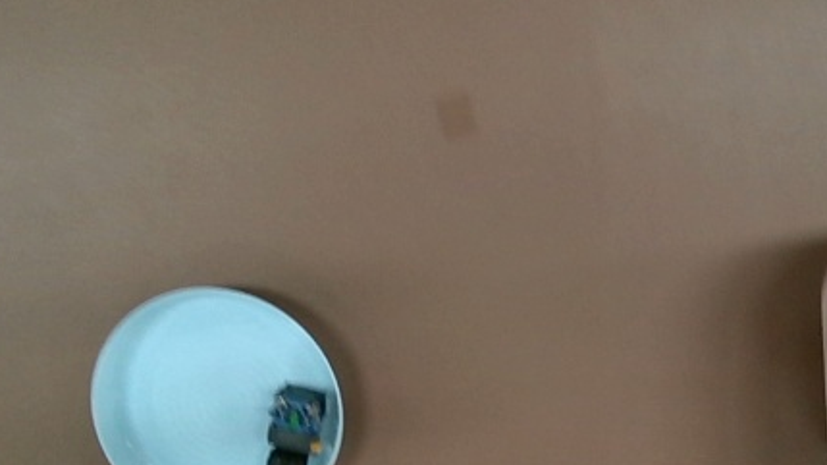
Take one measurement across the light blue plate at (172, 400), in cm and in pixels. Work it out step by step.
Actual size ≈ 18.6 cm
Edges: (91, 409), (342, 409)
Size in pixels = 342 - 91 = 251 px
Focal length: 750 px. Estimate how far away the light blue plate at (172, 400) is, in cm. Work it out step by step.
Distance from the camera = focal length · actual size / size in pixels = 750 · 18.6 / 251 = 55.6 cm
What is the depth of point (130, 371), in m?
0.558
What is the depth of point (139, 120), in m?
0.527
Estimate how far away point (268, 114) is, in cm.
52.5
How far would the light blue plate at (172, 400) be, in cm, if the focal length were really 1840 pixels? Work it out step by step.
Distance from the camera = focal length · actual size / size in pixels = 1840 · 18.6 / 251 = 136.4 cm
